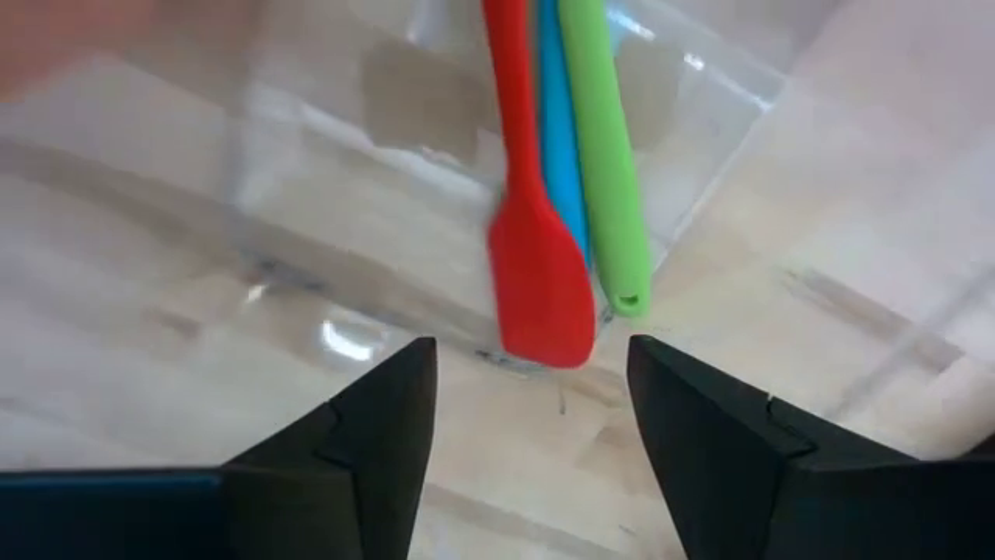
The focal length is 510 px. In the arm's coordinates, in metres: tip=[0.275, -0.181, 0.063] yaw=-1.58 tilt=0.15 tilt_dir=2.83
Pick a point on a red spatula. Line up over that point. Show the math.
Red spatula: pixel (535, 266)
Spot straight below the gripper: (536, 243)
Gap right in the picture ~ 0.000 m
Gap up in the picture ~ -0.009 m
Picture right, in the arm's axes = (cos(yaw), sin(yaw)) = (cos(-1.58), sin(-1.58)) = (-0.009, -1.000)
Picture up, in the arm's axes = (-sin(yaw), cos(yaw)) = (1.000, -0.009)
Move = gap right * picture right + gap up * picture up = 0.000 * (-0.009, -1.000) + (-0.009) * (1.000, -0.009) = (-0.009, 0.000) m
Goal = tip + move = (0.275, -0.181) + (-0.009, 0.000) = (0.266, -0.181) m
Distance to move = sqrt((-0.009)**2 + 0.000**2) = 0.009 m
Lined up to begin with (within 0.02 m)? 0.009 < 0.02, so yes
